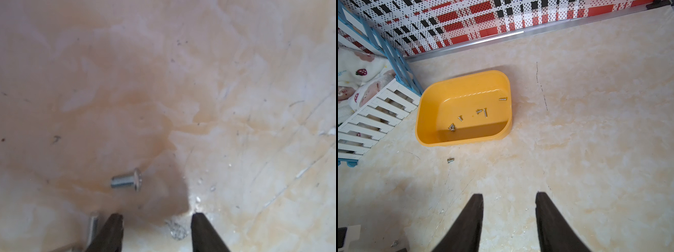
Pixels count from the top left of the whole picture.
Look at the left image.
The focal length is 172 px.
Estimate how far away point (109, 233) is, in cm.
7.7
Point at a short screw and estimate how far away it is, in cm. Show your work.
Location: (127, 182)
Edge pixels: (113, 177), (142, 181)
Span in pixels = √((142 − 113)² + (181 − 177)²) = 29 px
Actual span ≈ 1.6 cm
Depth = focal length × actual span / span in pixels = 172 × 1.6 / 29 = 9.5 cm
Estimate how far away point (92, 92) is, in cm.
8.6
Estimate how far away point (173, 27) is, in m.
0.087
